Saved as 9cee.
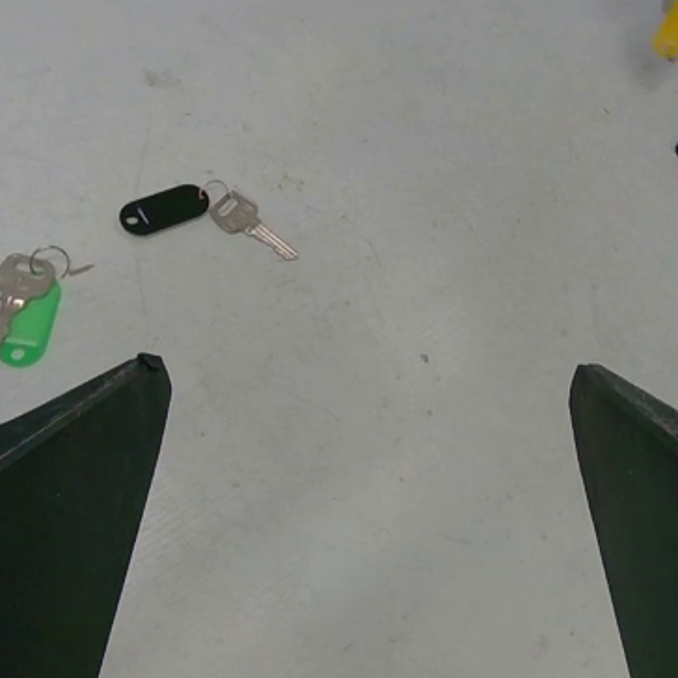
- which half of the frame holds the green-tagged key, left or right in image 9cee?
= left
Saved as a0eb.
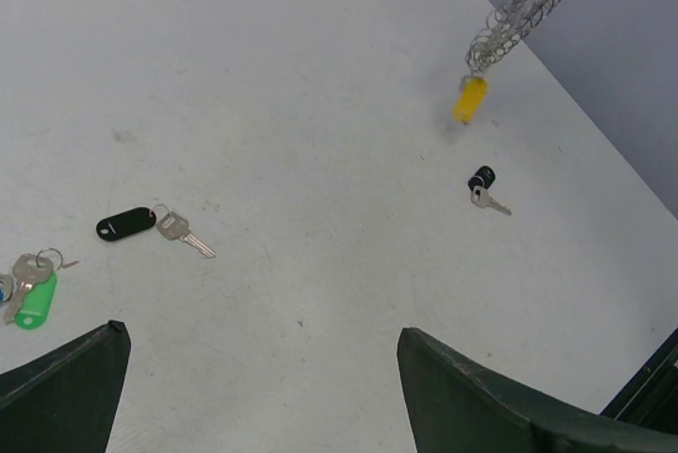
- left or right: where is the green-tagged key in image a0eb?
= left
